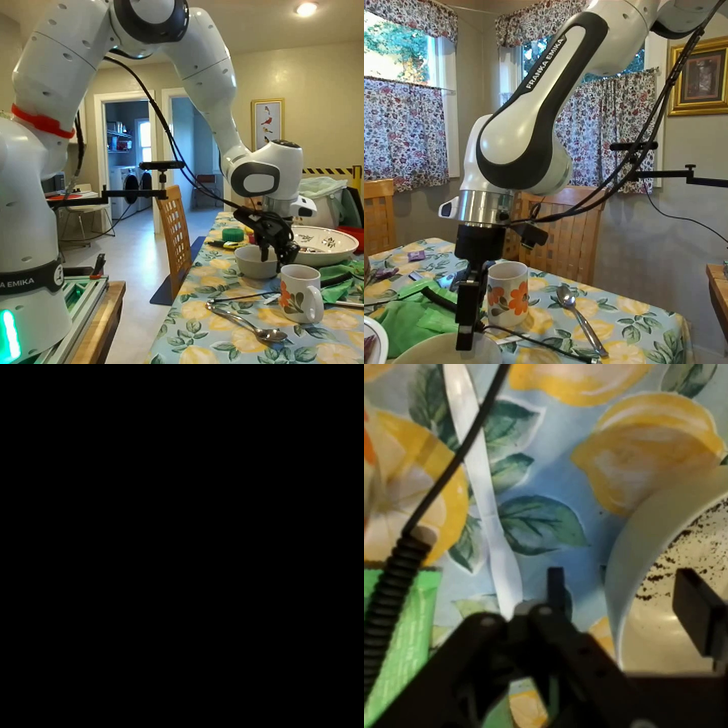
camera-to-white plastic utensil located at (x=485, y=496) distance	7.5 inches
pixel (x=639, y=555) observed depth	6.4 inches
the white plastic utensil located at (x=485, y=496) / pixel (x=646, y=665) distance	5.1 inches
range pixel (x=586, y=603) to pixel (x=714, y=582)	3.4 inches
pixel (x=617, y=557) distance to camera	7.4 inches
pixel (x=646, y=665) camera distance	8.3 inches
pixel (x=454, y=693) z-depth	3.4 inches
range to pixel (x=586, y=603)	9.3 inches
